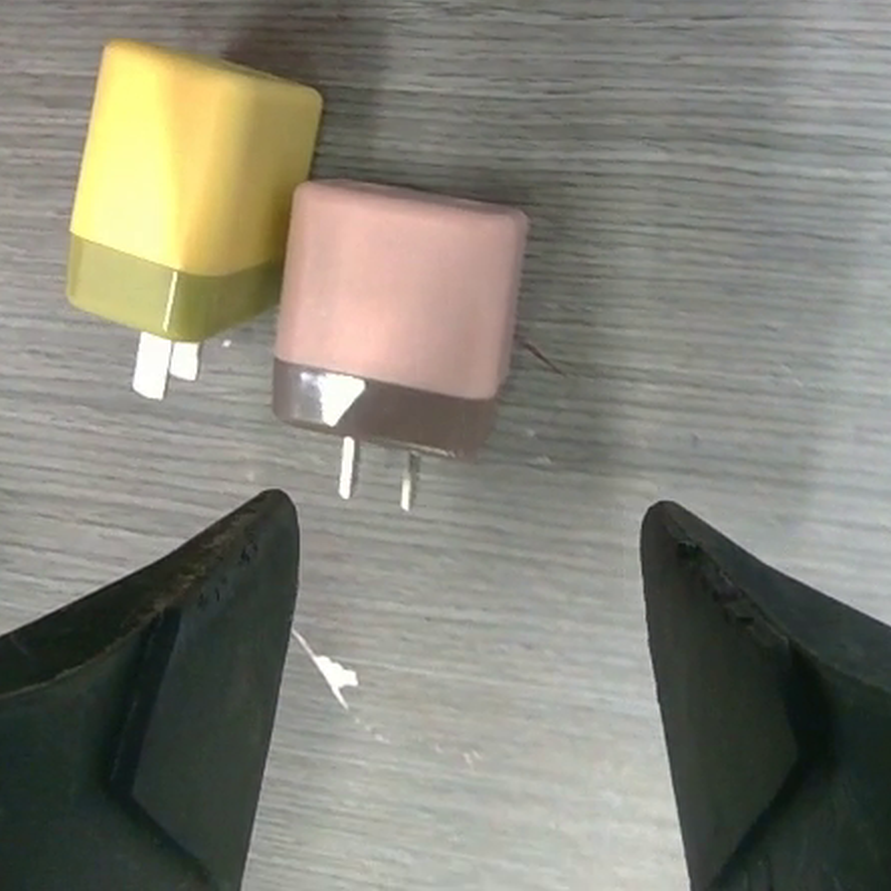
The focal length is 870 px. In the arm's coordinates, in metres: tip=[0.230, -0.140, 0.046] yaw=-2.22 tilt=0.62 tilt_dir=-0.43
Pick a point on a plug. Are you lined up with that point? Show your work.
Plug: pixel (401, 256)
Spot straight below the gripper: (494, 453)
Gap right in the picture ≈ -0.012 m
Gap up in the picture ≈ 0.044 m
Picture right, in the arm's axes = (cos(yaw), sin(yaw)) = (cos(-2.22), sin(-2.22)) = (-0.605, -0.797)
Picture up, in the arm's axes = (-sin(yaw), cos(yaw)) = (0.797, -0.605)
Move = gap right * picture right + gap up * picture up = -0.012 * (-0.605, -0.797) + 0.044 * (0.797, -0.605) = (0.042, -0.017) m
New position = tip + move = (0.230, -0.140) + (0.042, -0.017) = (0.272, -0.157) m
Length of the move = sqrt(0.042^2 + (-0.017)^2) = 0.045 m
Lined up (within 0.02 m)? 0.045 >= 0.02, so no
